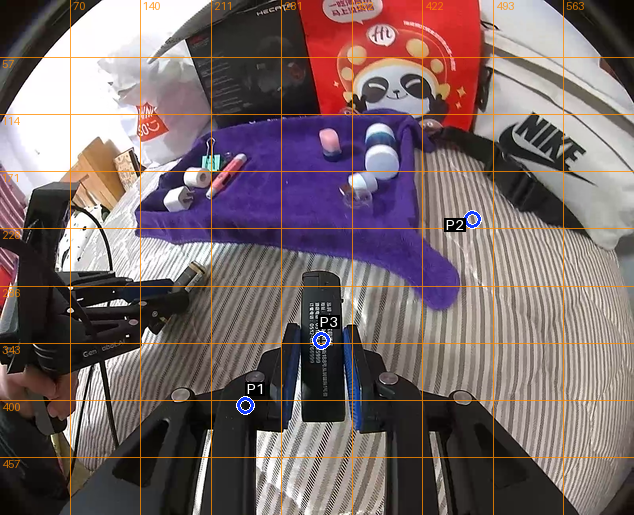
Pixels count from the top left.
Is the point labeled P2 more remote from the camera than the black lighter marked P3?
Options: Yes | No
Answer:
Yes
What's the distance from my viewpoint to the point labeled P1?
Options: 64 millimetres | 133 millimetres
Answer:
64 millimetres
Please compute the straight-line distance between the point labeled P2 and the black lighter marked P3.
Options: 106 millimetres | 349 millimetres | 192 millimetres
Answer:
192 millimetres
